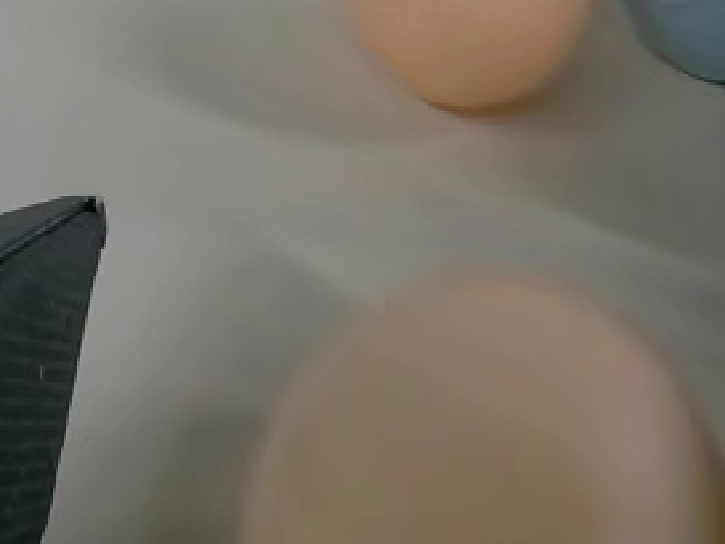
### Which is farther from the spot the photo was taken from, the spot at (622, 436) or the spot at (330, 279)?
Probably the spot at (330, 279).

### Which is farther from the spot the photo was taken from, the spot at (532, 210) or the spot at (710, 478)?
Probably the spot at (532, 210).

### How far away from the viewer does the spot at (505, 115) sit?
It's 165 mm away.

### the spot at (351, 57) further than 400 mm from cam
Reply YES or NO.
NO

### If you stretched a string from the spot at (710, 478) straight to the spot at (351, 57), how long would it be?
About 99 mm apart.

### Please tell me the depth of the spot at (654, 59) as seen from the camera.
Somewhere near 180 mm.

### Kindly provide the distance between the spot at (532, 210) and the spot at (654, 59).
Straight line: 47 mm.

